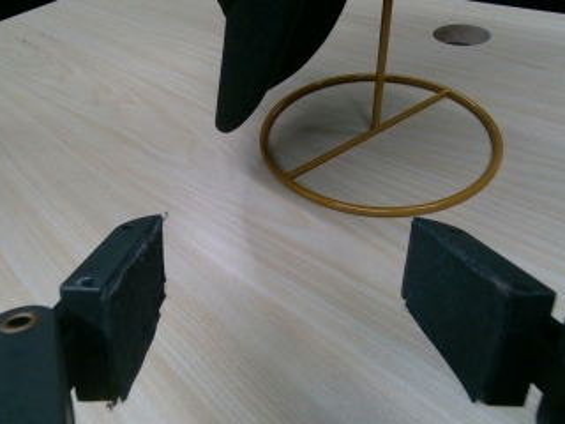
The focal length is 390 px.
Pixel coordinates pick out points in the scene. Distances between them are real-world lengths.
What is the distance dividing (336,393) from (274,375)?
0.087 feet

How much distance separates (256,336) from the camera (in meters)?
0.178

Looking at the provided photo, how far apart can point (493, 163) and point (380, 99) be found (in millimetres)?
80

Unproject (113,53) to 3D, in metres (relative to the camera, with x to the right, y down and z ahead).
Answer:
(-0.187, -0.176, 0.409)

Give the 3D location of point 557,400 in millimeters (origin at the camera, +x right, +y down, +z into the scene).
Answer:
(45, 31, 67)

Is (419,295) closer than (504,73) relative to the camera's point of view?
Yes

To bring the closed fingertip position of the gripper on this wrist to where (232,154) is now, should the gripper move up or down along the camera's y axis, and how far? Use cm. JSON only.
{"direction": "up", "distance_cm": 4.7}

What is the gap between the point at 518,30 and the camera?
0.376 metres

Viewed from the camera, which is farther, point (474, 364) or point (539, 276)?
point (539, 276)

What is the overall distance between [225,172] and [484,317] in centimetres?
20.5

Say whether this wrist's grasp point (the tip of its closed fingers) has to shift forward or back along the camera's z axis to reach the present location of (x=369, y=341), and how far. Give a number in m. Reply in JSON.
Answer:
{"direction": "forward", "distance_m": 0.062}

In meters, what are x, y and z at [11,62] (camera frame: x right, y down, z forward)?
(-0.316, -0.174, 0.417)

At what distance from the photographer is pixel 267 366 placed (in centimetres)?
16.8

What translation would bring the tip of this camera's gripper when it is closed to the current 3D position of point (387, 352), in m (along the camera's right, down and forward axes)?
(0.047, 0.055, 0.059)

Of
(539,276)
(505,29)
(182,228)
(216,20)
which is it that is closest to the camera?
(539,276)

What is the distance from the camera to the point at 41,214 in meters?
0.240

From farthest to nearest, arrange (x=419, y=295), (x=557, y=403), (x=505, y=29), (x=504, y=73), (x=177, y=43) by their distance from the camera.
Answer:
1. (x=177, y=43)
2. (x=505, y=29)
3. (x=504, y=73)
4. (x=419, y=295)
5. (x=557, y=403)

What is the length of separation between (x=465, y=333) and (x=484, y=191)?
0.177 metres

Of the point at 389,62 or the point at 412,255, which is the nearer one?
the point at 412,255

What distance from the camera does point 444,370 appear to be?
0.166 metres

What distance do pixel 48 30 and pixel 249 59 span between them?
0.477m

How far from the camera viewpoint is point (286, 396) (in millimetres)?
159

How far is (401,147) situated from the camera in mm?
268

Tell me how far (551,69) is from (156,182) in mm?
321

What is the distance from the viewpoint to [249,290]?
19.5cm

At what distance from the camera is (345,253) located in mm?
209

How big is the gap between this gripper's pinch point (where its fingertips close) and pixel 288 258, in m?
0.097
